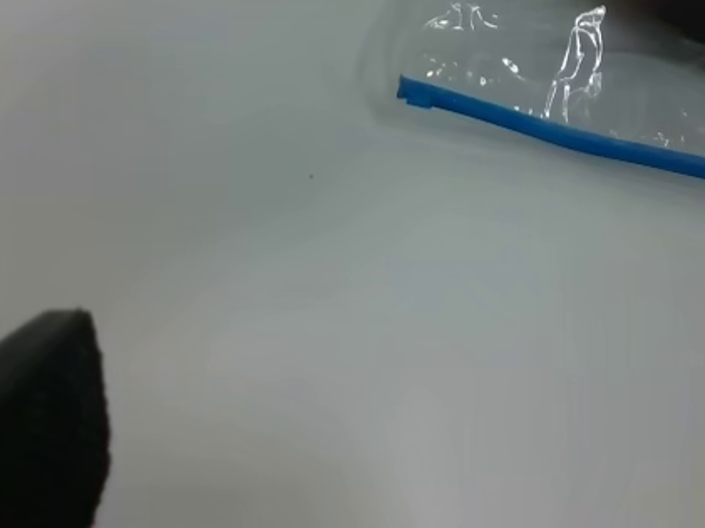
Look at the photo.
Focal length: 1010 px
Q1. Is the fingertip distance to the bag at (695, 59) shorter than 600 mm?
A1. yes

